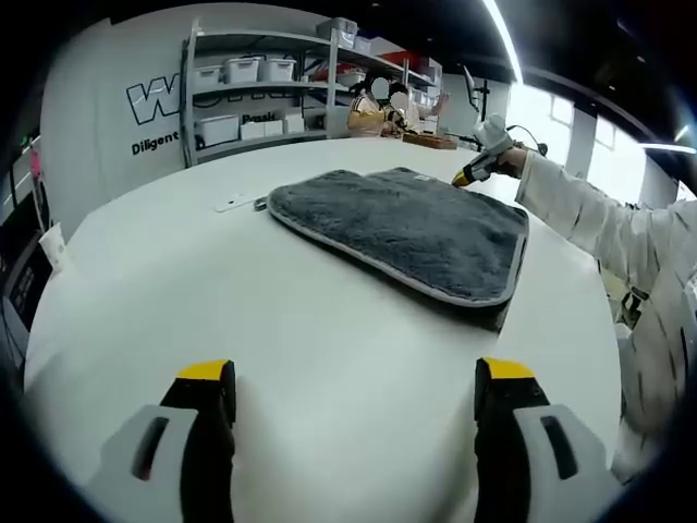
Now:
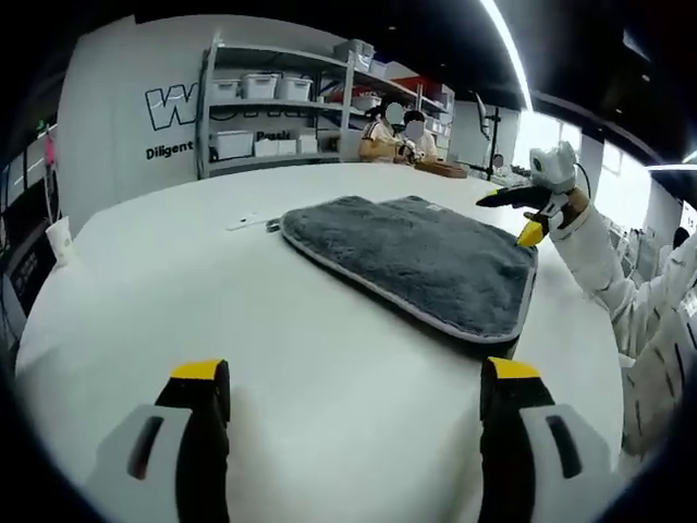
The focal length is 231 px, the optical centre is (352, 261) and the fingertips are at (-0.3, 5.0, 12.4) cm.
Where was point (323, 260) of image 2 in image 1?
[310, 233]
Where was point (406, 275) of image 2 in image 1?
[393, 242]
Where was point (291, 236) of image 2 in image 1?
[278, 213]
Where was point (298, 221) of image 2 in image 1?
[285, 198]
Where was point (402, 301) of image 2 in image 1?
[388, 267]
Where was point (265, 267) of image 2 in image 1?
[254, 245]
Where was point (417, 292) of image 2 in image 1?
[404, 258]
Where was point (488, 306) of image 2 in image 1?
[477, 271]
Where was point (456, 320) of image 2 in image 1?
[444, 285]
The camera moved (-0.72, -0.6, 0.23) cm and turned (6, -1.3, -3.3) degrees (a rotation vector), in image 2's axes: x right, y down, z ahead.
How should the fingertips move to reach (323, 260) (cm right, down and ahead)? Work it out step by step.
In image 1: (310, 233)
Lens distortion: small
Corrected for the turn = (310, 233) rotated by (-6, 1.3, 3.3) degrees = (317, 255)
Shift in x = 317 - 323 = -6 px, too small to triangulate
Depth by eye ≈ 24.5 cm
Right of the camera = (x - centre x) × depth / focal length = (323 - 352) × 24.5 / 231 = -3.1 cm
Down from the camera = (y - centre y) × depth / focal length = (260 - 261) × 24.5 / 231 = -0.1 cm
From the fingertips = (right, down, depth) - fingertips = (-3.1, -0.1, 24.5) - (-0.3, 5.0, 12.4) = (-2.8, -5.1, 12.1) cm
Between the fingers? no
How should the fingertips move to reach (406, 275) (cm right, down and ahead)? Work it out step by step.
In image 1: (393, 242)
Lens distortion: small
Corrected for the turn = (393, 242) rotated by (-6, 1.3, 3.3) degrees = (399, 269)
Shift in x = 399 - 406 = -7 px, too small to triangulate
Depth by eye ≈ 21.4 cm
Right of the camera = (x - centre x) × depth / focal length = (406 - 352) × 21.4 / 231 = 5.0 cm
Down from the camera = (y - centre y) × depth / focal length = (275 - 261) × 21.4 / 231 = 1.3 cm
From the fingertips = (right, down, depth) - fingertips = (5.0, 1.3, 21.4) - (-0.3, 5.0, 12.4) = (5.3, -3.7, 9.0) cm
Between the fingers? no
